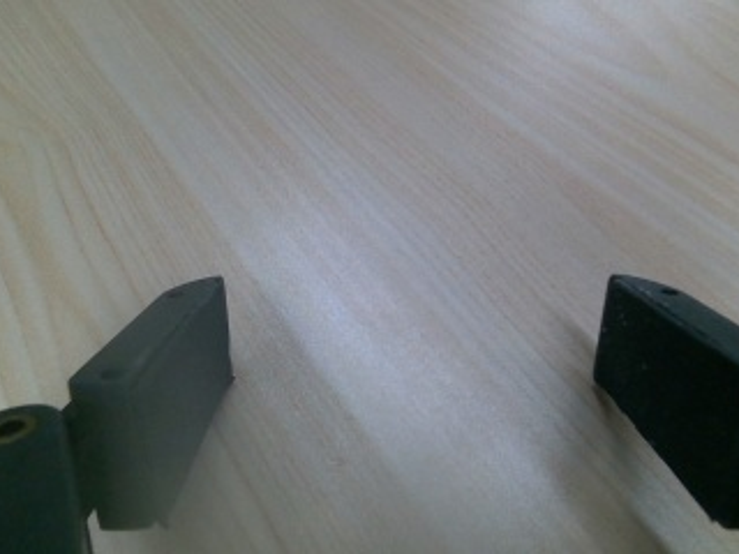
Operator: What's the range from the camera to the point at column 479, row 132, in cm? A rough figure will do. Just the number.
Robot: 14
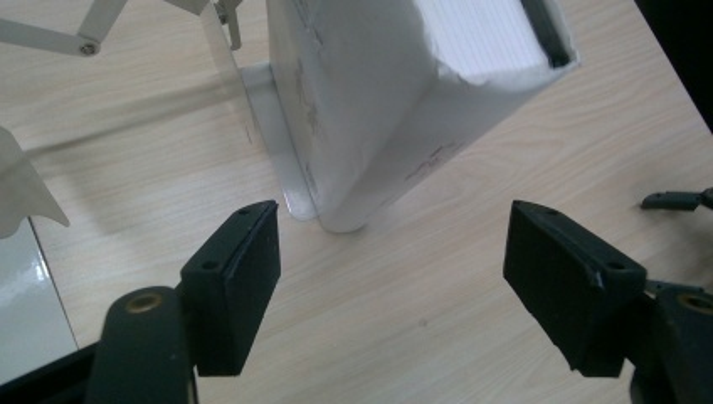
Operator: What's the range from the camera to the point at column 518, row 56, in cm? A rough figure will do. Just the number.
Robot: 8
